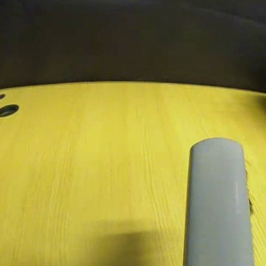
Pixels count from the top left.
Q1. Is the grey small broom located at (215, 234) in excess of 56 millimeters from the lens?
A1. Yes

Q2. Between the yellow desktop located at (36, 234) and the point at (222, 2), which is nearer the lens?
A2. The yellow desktop located at (36, 234)

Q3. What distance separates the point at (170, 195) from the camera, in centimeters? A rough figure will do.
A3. 33 centimeters

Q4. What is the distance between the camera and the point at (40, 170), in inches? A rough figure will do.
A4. 15 inches

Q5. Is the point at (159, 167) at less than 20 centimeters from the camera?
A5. No

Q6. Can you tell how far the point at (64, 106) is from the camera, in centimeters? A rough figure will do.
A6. 55 centimeters

